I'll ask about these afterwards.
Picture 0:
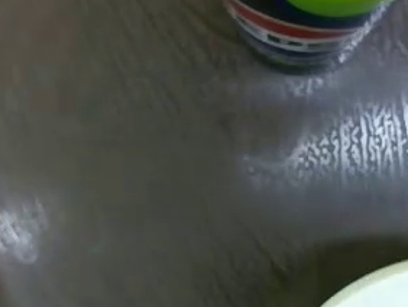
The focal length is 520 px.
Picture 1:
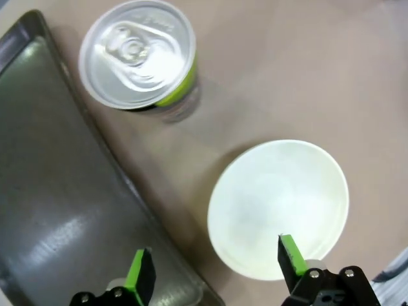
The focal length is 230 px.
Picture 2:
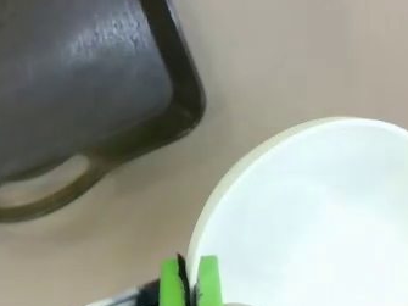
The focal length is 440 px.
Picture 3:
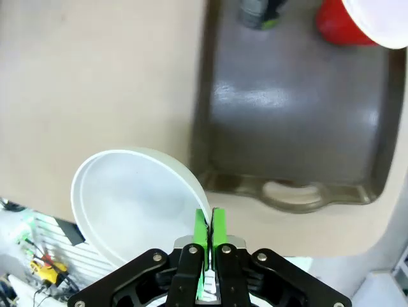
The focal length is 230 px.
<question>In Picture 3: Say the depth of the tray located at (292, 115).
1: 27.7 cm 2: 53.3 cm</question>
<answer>1</answer>
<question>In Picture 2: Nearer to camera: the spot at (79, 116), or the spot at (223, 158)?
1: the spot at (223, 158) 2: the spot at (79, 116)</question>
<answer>2</answer>
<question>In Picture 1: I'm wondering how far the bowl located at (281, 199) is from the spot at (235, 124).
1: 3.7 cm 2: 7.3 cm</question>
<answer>2</answer>
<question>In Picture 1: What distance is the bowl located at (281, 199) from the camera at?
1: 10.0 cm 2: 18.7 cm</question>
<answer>2</answer>
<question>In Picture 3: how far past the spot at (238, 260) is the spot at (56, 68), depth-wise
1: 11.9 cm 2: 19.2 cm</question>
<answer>2</answer>
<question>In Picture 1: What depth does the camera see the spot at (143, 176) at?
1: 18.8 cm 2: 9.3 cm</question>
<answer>1</answer>
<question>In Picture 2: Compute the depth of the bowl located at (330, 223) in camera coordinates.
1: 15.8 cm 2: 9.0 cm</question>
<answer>1</answer>
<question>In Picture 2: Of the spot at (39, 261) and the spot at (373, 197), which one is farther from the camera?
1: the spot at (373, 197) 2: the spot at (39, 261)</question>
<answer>2</answer>
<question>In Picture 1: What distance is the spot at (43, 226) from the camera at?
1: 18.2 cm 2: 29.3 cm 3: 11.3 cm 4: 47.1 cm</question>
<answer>1</answer>
